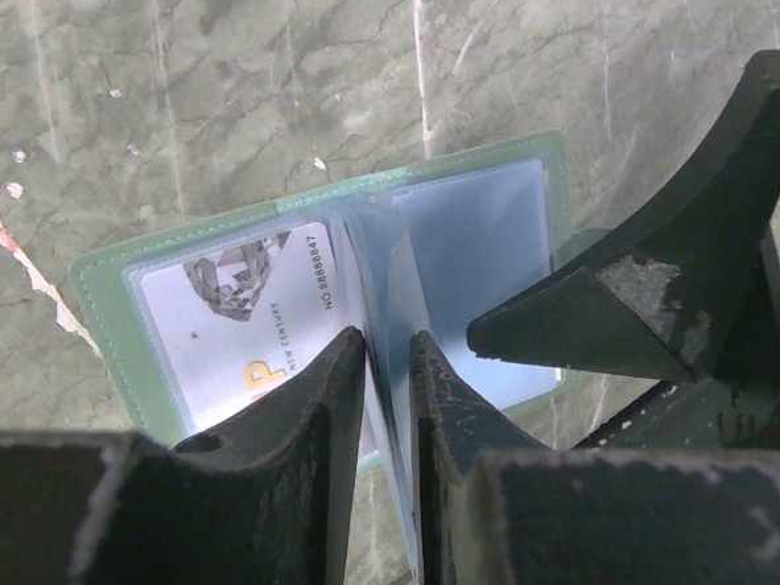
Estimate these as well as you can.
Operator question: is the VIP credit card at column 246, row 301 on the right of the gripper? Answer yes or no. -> no
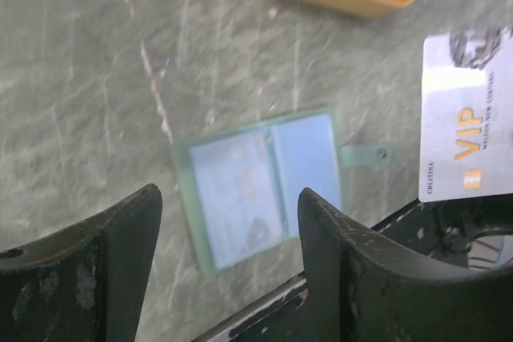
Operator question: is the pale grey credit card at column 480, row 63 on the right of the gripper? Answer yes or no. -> yes
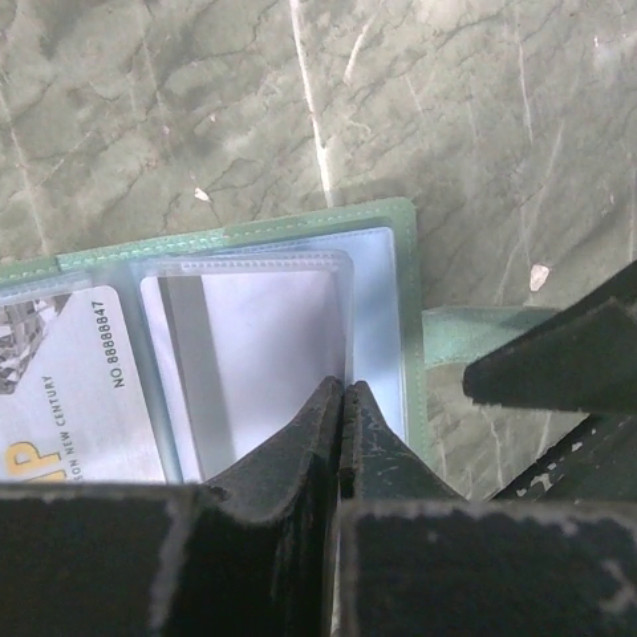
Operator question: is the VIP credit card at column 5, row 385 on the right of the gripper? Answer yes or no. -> no
